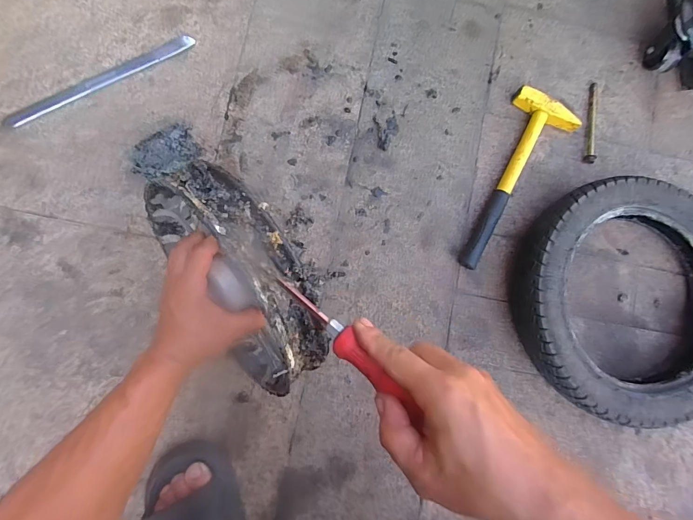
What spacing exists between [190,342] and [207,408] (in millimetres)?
211

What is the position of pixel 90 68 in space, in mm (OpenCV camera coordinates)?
(-378, -285, 545)

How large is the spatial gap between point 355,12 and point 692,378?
741 millimetres

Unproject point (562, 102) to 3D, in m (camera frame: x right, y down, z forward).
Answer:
(0.365, -0.266, 0.597)

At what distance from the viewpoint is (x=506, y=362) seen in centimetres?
56.0

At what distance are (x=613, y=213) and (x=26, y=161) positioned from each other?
33.53 inches

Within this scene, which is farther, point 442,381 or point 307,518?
point 307,518

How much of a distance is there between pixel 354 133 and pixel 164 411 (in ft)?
1.459

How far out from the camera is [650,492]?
54.2 centimetres

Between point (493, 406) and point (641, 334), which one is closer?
point (493, 406)

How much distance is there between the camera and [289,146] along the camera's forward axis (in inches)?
22.08

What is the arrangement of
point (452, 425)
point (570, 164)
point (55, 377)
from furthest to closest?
1. point (570, 164)
2. point (55, 377)
3. point (452, 425)

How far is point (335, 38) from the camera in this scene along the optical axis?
0.576 m

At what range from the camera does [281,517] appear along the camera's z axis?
0.529 metres

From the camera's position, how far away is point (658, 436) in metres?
0.549

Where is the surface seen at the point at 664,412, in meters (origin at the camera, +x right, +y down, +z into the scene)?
(0.430, 0.206, 0.490)

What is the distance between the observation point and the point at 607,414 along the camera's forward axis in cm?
49.0

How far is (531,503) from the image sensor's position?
19.5 centimetres

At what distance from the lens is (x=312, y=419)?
21.32 inches

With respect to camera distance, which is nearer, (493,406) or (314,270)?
(493,406)

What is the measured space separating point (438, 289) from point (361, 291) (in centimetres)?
11.9

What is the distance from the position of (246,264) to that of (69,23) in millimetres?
539

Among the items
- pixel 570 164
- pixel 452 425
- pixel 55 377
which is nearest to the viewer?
pixel 452 425
